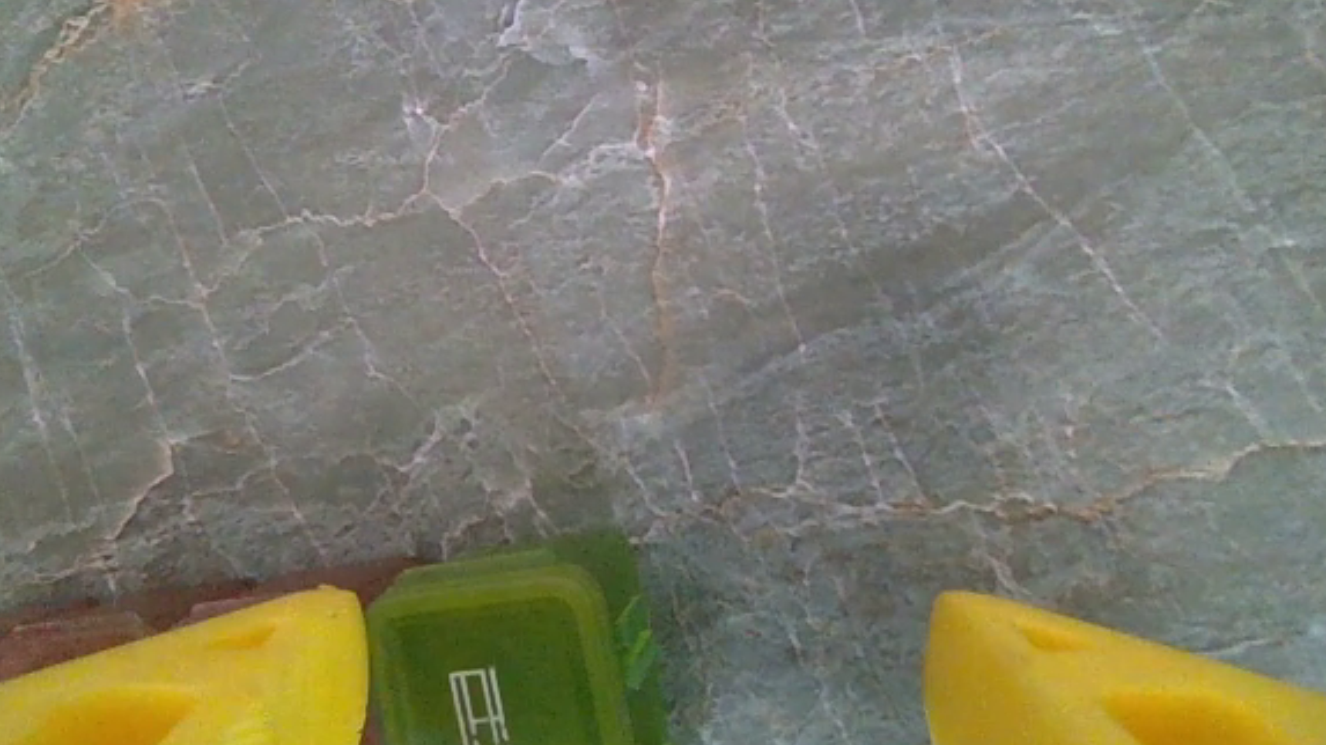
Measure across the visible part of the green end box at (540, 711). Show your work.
Physical span ≈ 3.1 cm
Edge pixels: (388, 741), (658, 688)
Span in pixels = √((658 − 388)² + (741 − 688)²) = 275 px
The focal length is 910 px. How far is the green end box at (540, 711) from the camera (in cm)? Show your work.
Depth = focal length × physical span ÷ span in pixels = 910 × 3.1 ÷ 275 = 10.3 cm
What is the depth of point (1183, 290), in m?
0.102
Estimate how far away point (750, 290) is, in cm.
11.5
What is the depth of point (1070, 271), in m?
0.105
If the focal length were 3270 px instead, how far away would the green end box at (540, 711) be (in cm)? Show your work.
Depth = focal length × physical span ÷ span in pixels = 3270 × 3.1 ÷ 275 = 36.9 cm
